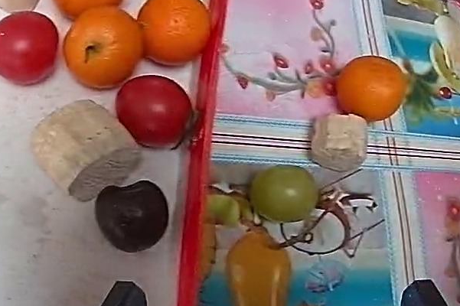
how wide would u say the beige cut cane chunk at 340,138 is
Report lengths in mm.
Something like 25 millimetres.
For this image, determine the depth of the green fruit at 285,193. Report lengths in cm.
Maybe 19.6 centimetres.
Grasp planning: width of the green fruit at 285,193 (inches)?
Somewhere near 1.2 inches.
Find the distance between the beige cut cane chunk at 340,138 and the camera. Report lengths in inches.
Somewhere near 8.3 inches.
